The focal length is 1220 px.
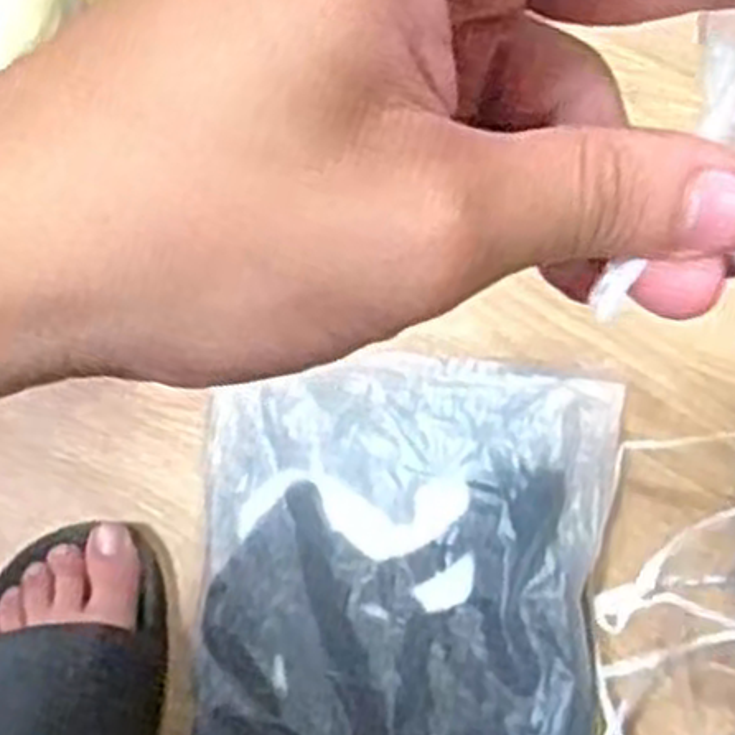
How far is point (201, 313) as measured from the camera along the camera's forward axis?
0.539ft

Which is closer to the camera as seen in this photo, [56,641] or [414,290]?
[414,290]

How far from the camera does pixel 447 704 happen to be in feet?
2.12

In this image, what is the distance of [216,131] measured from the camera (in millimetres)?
158

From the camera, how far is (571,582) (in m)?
0.67

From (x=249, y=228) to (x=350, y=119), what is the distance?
20 millimetres

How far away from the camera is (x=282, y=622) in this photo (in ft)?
2.17

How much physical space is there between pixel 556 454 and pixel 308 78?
0.53 metres

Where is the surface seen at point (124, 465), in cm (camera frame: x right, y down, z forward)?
(-14.5, 5.8, 73.1)

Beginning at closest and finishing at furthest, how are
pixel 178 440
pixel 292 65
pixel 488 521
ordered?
pixel 292 65
pixel 488 521
pixel 178 440

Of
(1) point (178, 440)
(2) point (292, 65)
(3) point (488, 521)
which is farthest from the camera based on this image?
(1) point (178, 440)

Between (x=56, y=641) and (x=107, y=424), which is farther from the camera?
(x=107, y=424)

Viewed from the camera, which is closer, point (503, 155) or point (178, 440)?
point (503, 155)

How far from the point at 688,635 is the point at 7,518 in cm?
40.3

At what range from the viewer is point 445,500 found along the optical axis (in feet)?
2.18

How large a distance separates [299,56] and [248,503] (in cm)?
53.7

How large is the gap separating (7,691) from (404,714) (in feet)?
0.68

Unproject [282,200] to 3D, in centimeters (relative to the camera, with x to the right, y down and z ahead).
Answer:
(-1.1, -2.2, 16.0)

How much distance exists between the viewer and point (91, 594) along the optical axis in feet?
2.22

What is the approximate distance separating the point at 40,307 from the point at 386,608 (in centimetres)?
51.5

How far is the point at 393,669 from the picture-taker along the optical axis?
25.61 inches

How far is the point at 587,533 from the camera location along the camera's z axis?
26.41 inches

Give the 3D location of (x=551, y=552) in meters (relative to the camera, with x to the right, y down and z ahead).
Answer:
(0.100, 0.100, 0.665)
